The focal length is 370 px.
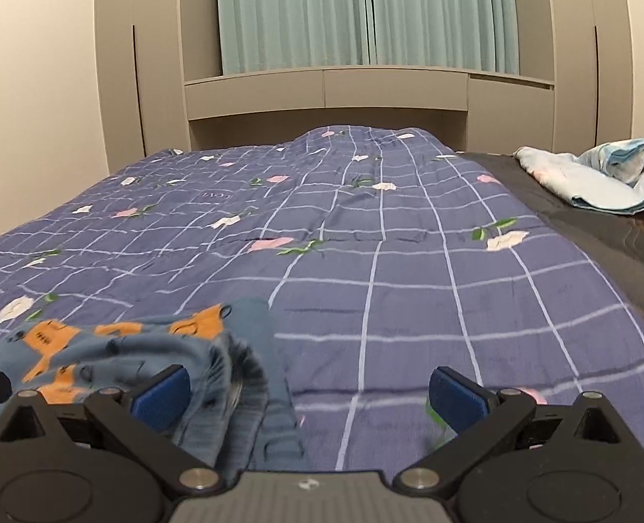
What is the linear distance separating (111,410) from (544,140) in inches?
80.40

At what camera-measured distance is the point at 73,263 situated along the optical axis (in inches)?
15.91

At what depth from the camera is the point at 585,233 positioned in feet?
1.678

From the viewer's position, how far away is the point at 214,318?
22.6cm

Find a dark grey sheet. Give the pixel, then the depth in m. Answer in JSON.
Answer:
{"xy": [610, 237], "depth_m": 0.500}

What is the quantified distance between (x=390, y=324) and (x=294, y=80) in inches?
66.14

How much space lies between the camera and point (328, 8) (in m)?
1.857

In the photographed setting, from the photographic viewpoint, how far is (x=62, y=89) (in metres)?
1.427

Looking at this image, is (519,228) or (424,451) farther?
(519,228)

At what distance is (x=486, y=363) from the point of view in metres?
0.209

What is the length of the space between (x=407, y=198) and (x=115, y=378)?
461 mm

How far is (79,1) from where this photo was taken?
1357 millimetres

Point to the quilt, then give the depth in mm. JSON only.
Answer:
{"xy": [407, 282], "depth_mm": 306}

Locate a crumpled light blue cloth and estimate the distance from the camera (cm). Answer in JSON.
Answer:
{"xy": [605, 176], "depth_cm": 75.2}

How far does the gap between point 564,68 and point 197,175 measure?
5.944 feet

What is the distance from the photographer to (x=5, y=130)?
3.678ft

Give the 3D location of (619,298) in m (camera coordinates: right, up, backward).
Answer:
(0.238, -0.026, -0.230)

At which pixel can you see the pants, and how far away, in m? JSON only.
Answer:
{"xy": [144, 348], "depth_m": 0.176}

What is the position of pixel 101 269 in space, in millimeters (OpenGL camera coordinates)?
(-257, -7, -386)

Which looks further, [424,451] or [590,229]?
[590,229]
